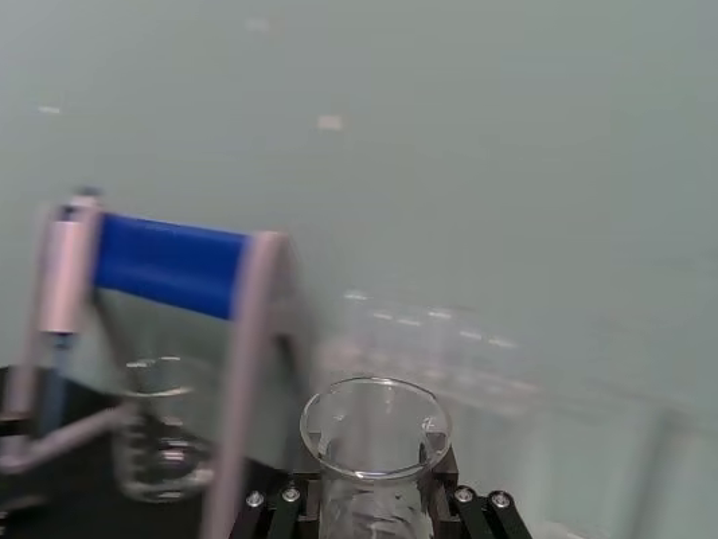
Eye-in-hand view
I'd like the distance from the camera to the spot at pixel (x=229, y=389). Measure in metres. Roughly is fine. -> Estimated at 0.40 metres.
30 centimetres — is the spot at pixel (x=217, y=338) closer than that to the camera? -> no
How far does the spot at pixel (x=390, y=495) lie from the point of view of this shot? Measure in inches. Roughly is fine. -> Estimated at 6 inches.
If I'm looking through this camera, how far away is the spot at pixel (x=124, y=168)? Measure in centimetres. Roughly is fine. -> 61 centimetres or so.
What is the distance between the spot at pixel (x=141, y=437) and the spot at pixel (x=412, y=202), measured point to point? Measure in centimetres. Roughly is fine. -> About 37 centimetres apart.
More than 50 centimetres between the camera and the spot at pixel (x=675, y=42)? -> no
